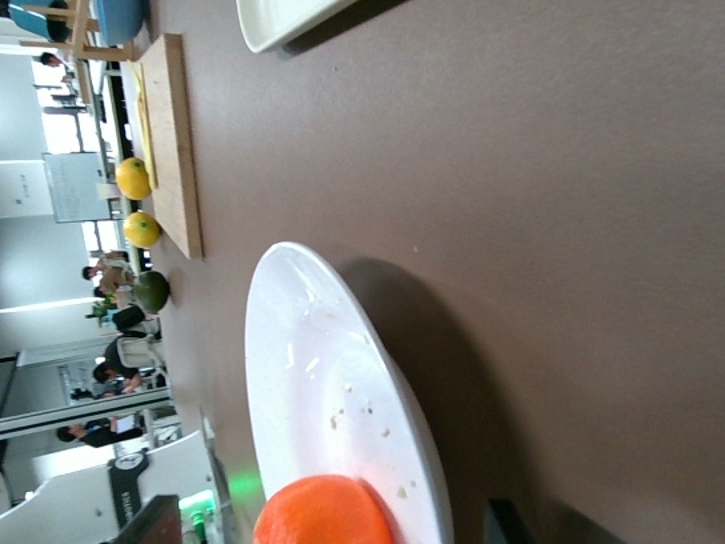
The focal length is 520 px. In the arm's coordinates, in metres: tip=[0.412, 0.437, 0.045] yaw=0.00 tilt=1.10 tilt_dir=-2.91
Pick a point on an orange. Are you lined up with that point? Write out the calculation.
Orange: pixel (321, 539)
Where the gripper would land if lowered straight down: (463, 465)
Gap right in the image ≈ -0.040 m
Gap up in the image ≈ -0.048 m
Image right, in the arm's axes = (cos(yaw), sin(yaw)) = (cos(0.00), sin(0.00)) = (1.000, 0.000)
Image up, in the arm's axes = (-sin(yaw), cos(yaw)) = (0.000, 1.000)
Move = gap right × image right + gap up × image up = -0.040 × (1.000, 0.000) + (-0.048) × (0.000, 1.000) = (-0.040, -0.048) m
Target = tip + move = (0.412, 0.437) + (-0.040, -0.048) = (0.372, 0.389) m
Length of the move = √((-0.040)² + (-0.048)²) = 0.062 m
Lined up (within 0.02 m)? 0.062 ≥ 0.02, so no
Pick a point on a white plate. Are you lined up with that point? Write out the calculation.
White plate: pixel (333, 407)
Where the gripper would land if lowered straight down: (463, 465)
Gap right in the image ≈ -0.096 m
Gap up in the image ≈ -0.019 m (measured in the arm's xy plane; from this camera angle, the point appears above the landing spot)
Image right, in the arm's axes = (cos(yaw), sin(yaw)) = (cos(0.00), sin(0.00)) = (1.000, 0.000)
Image up, in the arm's axes = (-sin(yaw), cos(yaw)) = (0.000, 1.000)
Move = gap right × image right + gap up × image up = -0.096 × (1.000, 0.000) + (-0.019) × (0.000, 1.000) = (-0.096, -0.019) m
Target = tip + move = (0.412, 0.437) + (-0.096, -0.019) = (0.316, 0.418) m
Length of the move = √((-0.096)² + (-0.019)²) = 0.098 m
Lined up (within 0.02 m)? 0.098 ≥ 0.02, so no
